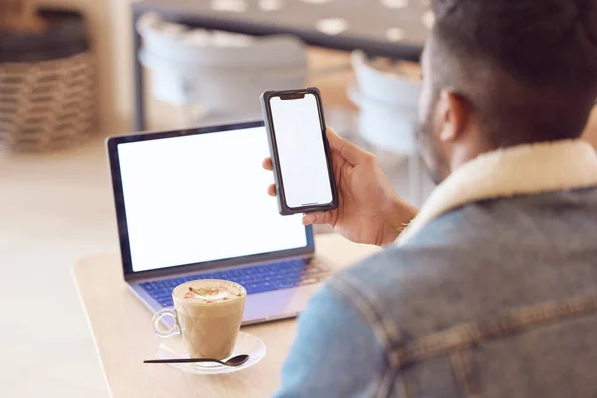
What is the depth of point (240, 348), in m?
1.628
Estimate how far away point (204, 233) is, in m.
1.851
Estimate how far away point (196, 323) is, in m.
1.602
